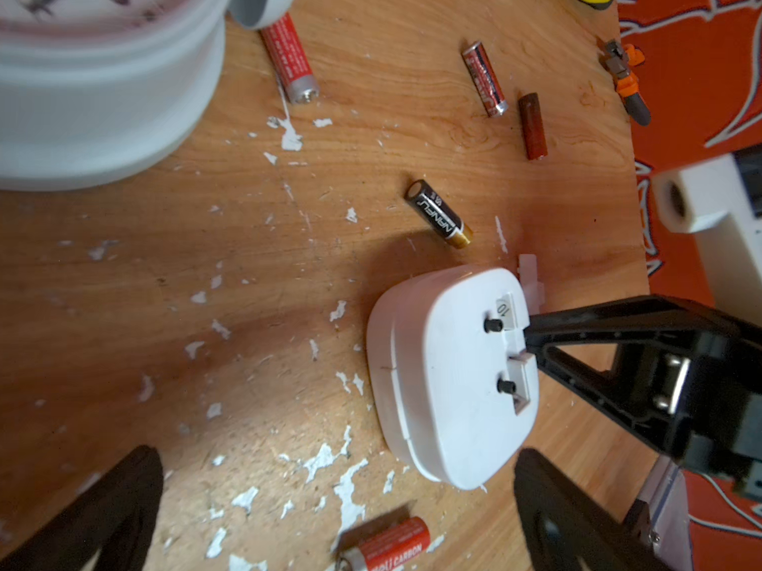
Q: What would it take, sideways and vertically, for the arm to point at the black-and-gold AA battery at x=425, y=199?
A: right: 43 mm, up: 39 mm
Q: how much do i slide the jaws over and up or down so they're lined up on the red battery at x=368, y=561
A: right: 10 mm, down: 82 mm
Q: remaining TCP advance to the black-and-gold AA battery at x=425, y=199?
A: 118 mm
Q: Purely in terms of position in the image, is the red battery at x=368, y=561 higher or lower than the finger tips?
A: lower
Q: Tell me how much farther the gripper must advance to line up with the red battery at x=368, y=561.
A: 15 mm
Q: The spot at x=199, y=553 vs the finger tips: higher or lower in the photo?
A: lower
